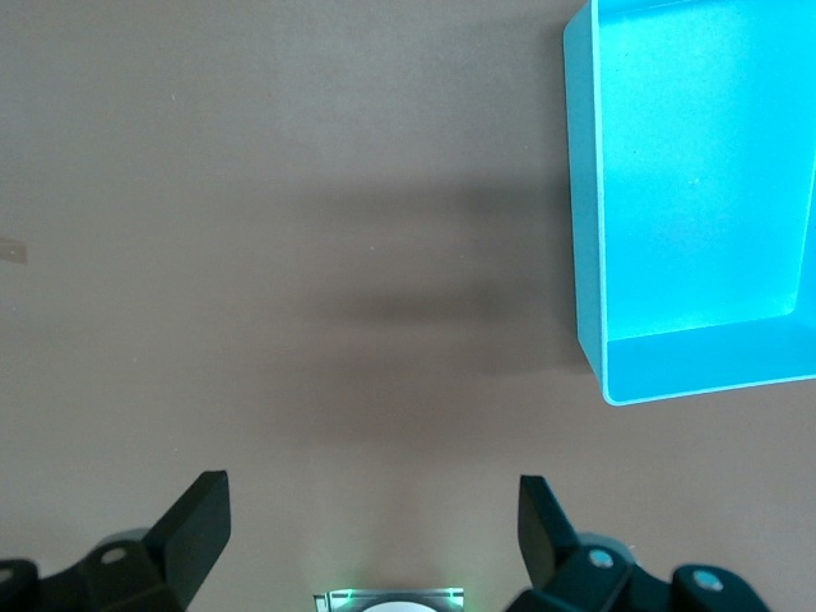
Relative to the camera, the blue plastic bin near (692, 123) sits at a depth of 439 mm.
